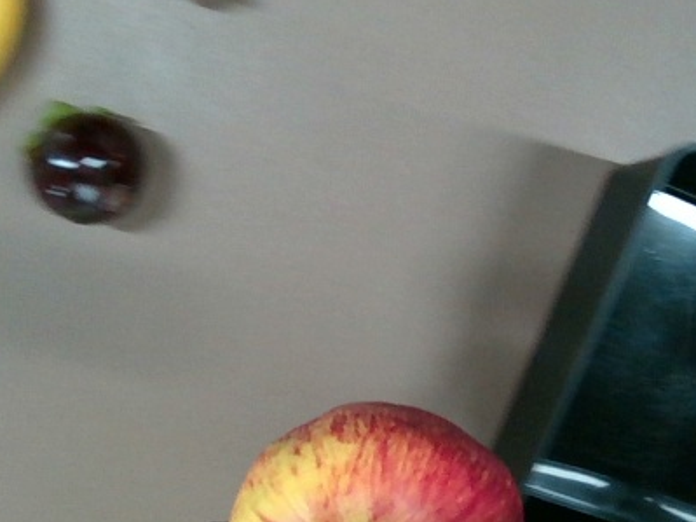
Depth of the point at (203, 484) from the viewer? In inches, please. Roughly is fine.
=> The depth is 18 in.
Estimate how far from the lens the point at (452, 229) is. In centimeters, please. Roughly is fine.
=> I'd say 41 cm.
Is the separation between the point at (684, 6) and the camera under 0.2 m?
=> no
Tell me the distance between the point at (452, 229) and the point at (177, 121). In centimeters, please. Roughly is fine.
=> Best guess: 17 cm.
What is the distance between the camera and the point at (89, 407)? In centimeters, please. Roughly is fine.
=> About 44 cm.
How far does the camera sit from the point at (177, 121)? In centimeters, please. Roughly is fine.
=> 41 cm or so.
